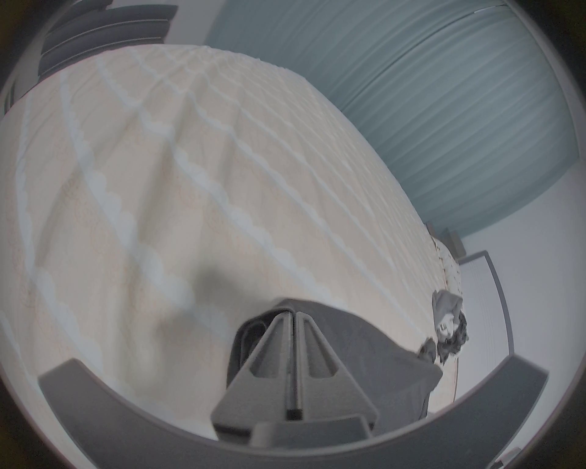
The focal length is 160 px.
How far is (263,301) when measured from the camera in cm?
11.7

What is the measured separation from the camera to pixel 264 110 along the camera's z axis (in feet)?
0.785

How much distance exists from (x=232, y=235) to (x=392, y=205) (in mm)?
556

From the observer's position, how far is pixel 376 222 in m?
0.321

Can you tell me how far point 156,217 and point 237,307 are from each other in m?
0.087

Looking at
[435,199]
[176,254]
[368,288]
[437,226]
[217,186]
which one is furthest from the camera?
[437,226]

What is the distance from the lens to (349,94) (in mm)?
922

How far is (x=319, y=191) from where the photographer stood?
0.226m

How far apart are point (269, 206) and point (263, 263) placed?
0.195ft

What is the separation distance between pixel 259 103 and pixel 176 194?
257 mm

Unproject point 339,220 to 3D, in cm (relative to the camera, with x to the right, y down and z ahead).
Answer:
(7.1, -1.9, 22.9)

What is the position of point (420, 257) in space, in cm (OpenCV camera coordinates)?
(49.9, 9.1, 50.8)

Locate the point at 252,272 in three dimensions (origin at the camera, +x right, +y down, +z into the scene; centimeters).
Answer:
(-3.1, 3.1, 12.1)

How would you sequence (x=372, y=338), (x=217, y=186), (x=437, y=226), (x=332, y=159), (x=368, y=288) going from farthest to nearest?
1. (x=437, y=226)
2. (x=332, y=159)
3. (x=368, y=288)
4. (x=372, y=338)
5. (x=217, y=186)

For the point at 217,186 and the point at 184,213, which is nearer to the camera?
the point at 184,213

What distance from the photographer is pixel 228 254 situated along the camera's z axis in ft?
0.378

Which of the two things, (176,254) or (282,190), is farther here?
(282,190)

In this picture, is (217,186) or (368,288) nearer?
(217,186)

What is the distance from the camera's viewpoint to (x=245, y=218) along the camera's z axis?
13.6 cm

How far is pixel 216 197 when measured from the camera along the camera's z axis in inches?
4.93

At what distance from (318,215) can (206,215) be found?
0.440ft

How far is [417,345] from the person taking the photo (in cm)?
25.5

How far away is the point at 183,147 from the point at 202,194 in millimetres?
56
